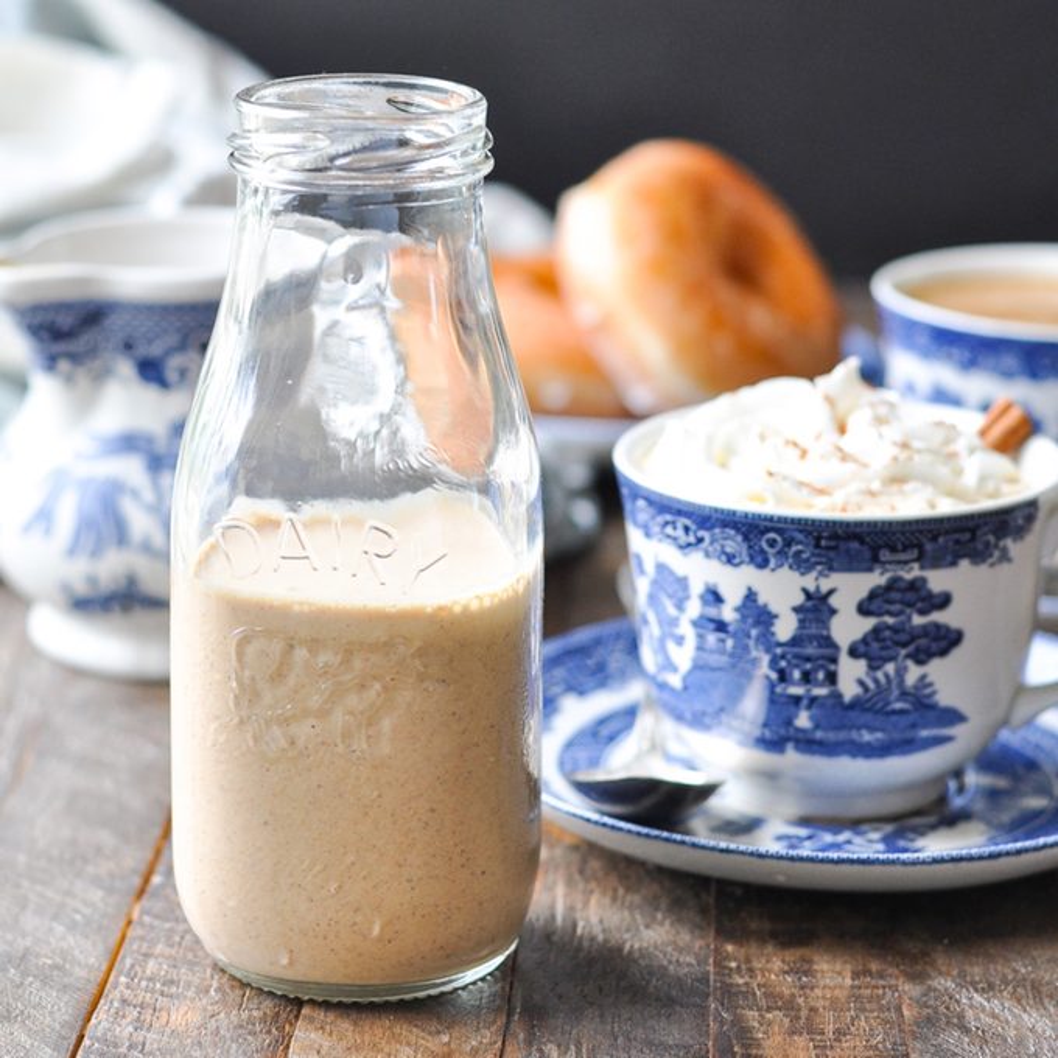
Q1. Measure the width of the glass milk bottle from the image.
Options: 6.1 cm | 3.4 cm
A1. 6.1 cm

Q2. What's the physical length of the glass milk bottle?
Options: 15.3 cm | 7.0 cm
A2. 15.3 cm

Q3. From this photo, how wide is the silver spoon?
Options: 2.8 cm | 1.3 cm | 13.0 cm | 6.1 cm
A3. 2.8 cm

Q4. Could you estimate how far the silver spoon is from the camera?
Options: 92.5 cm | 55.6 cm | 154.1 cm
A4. 55.6 cm

